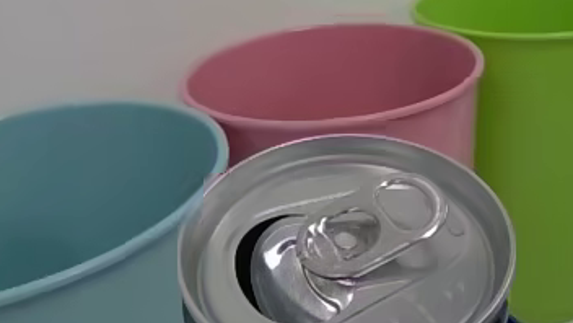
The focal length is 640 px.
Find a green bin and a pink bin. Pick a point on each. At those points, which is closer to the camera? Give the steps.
Green bin: pixel (559, 93), depth ~ 38.8 cm
Pink bin: pixel (424, 108), depth ~ 29.0 cm
Comparison: 29.0 < 38.8
Answer: pink bin
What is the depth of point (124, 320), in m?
0.210
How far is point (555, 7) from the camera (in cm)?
50.9
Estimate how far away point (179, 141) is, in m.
0.312
